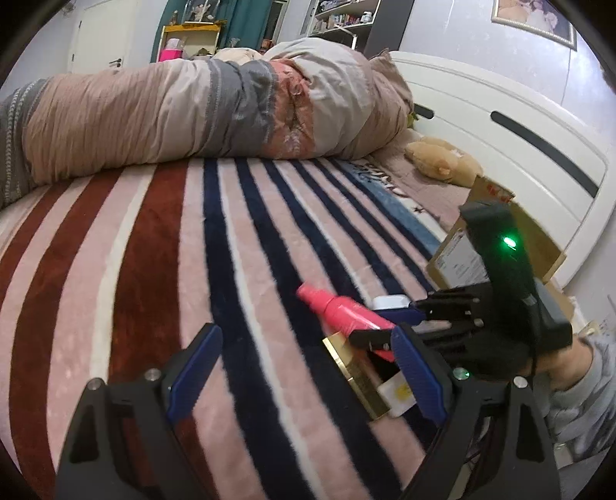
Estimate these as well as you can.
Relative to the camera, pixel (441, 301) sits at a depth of 18.7cm.
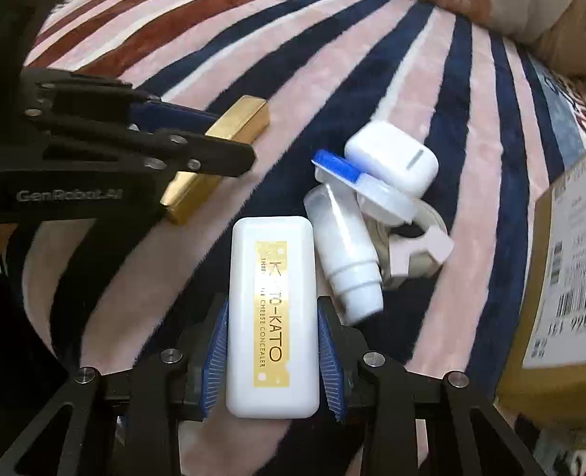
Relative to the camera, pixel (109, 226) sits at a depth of 13.2cm.
